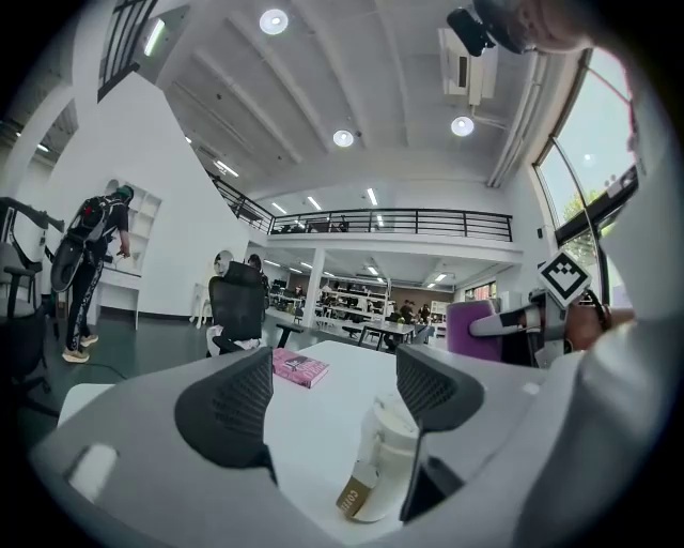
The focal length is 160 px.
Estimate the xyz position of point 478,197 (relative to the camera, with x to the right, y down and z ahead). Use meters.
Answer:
(4.031, -2.123, 3.489)

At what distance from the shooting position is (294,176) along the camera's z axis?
6215 mm

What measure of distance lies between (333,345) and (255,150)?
25.424ft

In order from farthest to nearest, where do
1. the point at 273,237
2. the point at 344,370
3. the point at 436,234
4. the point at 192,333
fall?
the point at 273,237 → the point at 436,234 → the point at 192,333 → the point at 344,370

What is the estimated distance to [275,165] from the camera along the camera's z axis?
6.193 metres

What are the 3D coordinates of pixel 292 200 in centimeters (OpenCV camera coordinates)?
(-227.8, -361.1, 765.4)

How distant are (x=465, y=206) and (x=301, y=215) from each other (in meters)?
5.263

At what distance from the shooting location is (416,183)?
173.06 inches

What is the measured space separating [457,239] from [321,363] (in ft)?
13.637

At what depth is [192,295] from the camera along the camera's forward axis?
2.440 m

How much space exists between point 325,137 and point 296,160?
164.4 centimetres

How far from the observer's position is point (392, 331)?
187.4 cm

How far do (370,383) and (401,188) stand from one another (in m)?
5.400

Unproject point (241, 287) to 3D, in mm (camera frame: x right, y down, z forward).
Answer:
(-750, 123, 1147)

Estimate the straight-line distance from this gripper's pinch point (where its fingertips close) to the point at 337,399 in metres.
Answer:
0.428

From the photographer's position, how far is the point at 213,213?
2.606m

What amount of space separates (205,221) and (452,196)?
20.017ft

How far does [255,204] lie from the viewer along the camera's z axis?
16.817ft

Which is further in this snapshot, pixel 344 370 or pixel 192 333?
pixel 192 333

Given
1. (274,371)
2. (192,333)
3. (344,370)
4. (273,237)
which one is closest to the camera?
(274,371)

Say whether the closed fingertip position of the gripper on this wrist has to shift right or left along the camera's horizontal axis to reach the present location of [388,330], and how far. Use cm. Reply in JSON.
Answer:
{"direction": "right", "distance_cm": 63.6}

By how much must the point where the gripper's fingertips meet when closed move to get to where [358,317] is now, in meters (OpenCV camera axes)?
(0.636, 1.327, 4.621)

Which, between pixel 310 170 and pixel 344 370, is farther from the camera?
pixel 310 170

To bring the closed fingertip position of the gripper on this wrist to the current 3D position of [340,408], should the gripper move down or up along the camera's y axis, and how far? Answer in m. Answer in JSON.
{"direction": "down", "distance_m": 0.314}

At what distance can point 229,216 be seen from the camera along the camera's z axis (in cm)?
298.1

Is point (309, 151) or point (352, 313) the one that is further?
point (309, 151)

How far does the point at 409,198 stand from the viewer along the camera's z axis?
4362mm
